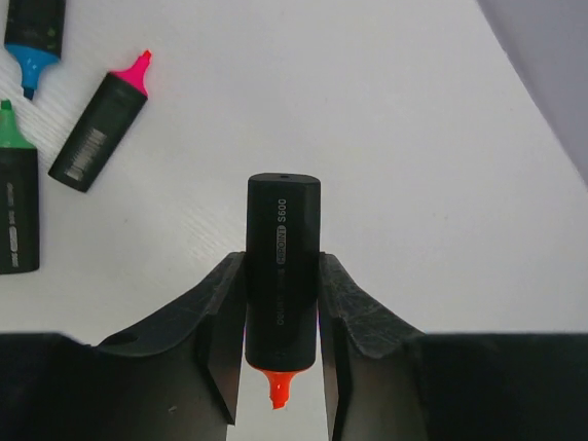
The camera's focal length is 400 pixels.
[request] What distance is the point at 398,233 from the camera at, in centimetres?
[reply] Roughly 38.5 cm from the viewpoint.
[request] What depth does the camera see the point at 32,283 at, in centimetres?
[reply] The point at 32,283 sits about 24.6 cm away.
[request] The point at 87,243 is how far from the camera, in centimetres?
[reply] That's 25.9 cm.
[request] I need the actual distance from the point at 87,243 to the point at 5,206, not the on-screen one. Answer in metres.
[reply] approx 0.050 m
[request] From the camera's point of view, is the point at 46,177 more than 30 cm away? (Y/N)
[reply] N
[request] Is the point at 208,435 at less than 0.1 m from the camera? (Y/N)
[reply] Y
